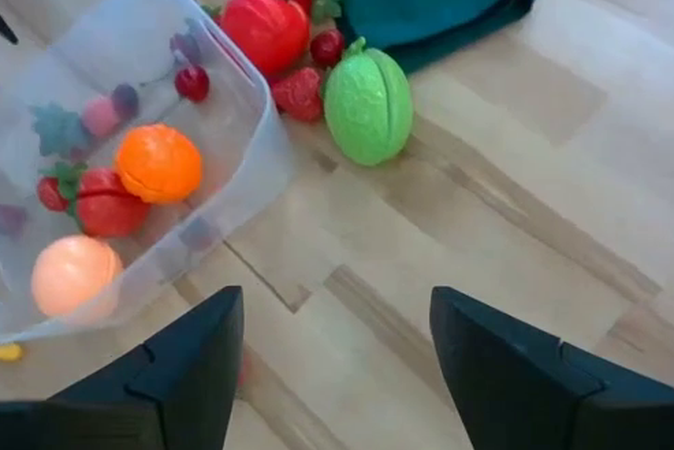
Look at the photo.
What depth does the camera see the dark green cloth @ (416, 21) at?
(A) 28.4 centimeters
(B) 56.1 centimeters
A
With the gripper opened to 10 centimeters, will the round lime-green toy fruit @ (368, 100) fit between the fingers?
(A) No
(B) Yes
B
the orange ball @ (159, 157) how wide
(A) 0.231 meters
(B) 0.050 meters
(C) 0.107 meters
B
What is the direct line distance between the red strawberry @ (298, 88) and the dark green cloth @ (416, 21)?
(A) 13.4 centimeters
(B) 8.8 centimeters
B
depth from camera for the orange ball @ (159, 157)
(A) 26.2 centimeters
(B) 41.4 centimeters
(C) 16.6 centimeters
A
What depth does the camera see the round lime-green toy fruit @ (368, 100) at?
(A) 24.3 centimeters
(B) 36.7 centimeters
A
